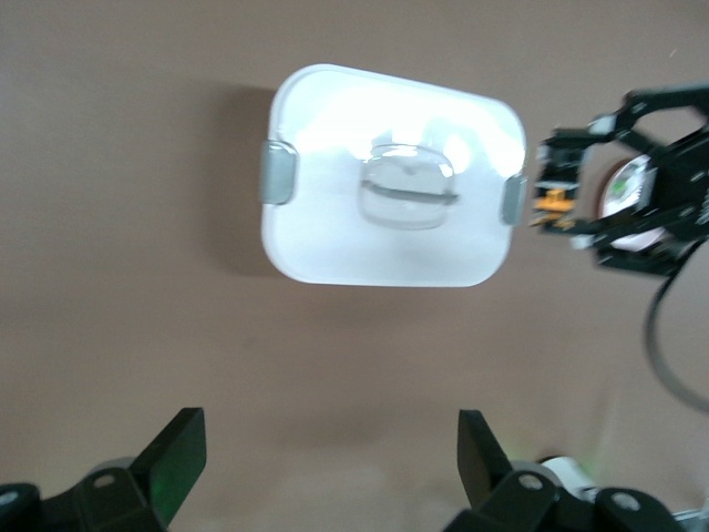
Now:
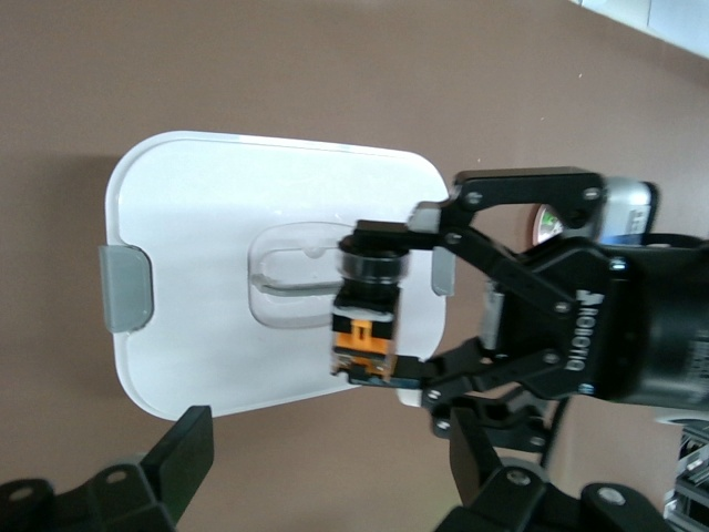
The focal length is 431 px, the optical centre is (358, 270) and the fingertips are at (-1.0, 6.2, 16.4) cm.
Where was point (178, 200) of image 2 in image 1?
[321, 114]
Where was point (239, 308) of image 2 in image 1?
[352, 203]
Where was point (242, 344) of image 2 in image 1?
[350, 230]
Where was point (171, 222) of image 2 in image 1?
[314, 129]
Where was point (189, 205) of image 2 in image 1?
[328, 119]
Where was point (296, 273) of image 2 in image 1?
[395, 183]
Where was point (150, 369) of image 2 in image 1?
[286, 235]
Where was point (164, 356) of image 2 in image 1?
[297, 227]
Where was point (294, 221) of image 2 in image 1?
[400, 143]
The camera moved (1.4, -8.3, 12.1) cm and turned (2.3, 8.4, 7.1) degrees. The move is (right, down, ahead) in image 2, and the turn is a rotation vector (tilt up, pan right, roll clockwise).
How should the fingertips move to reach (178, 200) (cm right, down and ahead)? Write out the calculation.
In image 1: (321, 114)
Lens distortion: small
Without the rotation = (321, 114) rotated by (-2.3, -8.4, -7.1) degrees = (239, 139)
Disparity in x = 239 − 178 = 61 px
Pixels from centre = 239 − 358 = -119 px
Depth = (focal length × move right − pixels from centre × move ahead) / disparity = (431 × 1.4 − (-119) × 12.1) / 61 = (603.4 − (-1439.9)) / 61 = 2043.3 / 61 = 33.5 cm
Right of the camera = (x − centre x) × depth / focal length = (178 − 358) × 33.5 / 431 = -14.0 cm
Down from the camera = (y − centre y) × depth / focal length = (200 − 270) × 33.5 / 431 = -5.4 cm
Offset = (right, down, depth) − fingertips = (-14.0, -5.4, 33.5) − (-1.0, 6.2, 16.4) = (-13.0, -11.6, 17.1) cm
Between the fingers? no
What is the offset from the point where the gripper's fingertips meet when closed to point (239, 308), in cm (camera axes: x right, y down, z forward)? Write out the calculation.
In image 1: (352, 203)
Lens distortion: small
Without the rotation = (352, 203) rotated by (-2.3, -8.4, -7.1) degrees = (281, 225)
Disparity in y = 225 − 308 = -83 px
Pixels from centre = 225 − 270 = -45 px
Depth = (focal length × move down − pixels from centre × move ahead) / disparity = (431 × (-8.3) − (-45) × 12.1) / (-83) = (-3577.3 − (-544.5)) / (-83) = -3032.8 / (-83) = 36.5 cm
Right of the camera = (x − centre x) × depth / focal length = (239 − 358) × 36.5 / 431 = -10.1 cm
Down from the camera = (y − centre y) × depth / focal length = (308 − 270) × 36.5 / 431 = 3.2 cm
Offset = (right, down, depth) − fingertips = (-10.1, 3.2, 36.5) − (-1.0, 6.2, 16.4) = (-9.1, -3.0, 20.1) cm
Between the fingers? no
